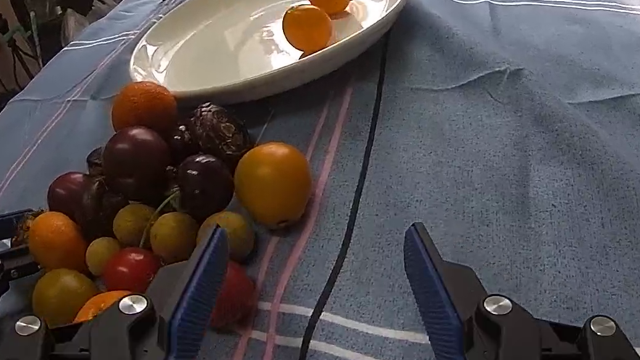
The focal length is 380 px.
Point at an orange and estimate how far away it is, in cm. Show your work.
Position in the image: (272, 178)
Edge pixels: (272, 142), (272, 227)
Span in pixels = 227 − 142 = 85 px
Real span ≈ 3.9 cm
Depth = focal length × real span ÷ span in pixels = 380 × 3.9 ÷ 85 = 17.4 cm
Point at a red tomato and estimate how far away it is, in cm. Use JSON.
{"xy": [131, 270], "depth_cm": 15.0}
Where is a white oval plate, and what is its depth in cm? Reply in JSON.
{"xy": [221, 47], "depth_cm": 34.3}
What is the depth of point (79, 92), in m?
0.378
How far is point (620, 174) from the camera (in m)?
0.137
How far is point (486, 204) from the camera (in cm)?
15.6
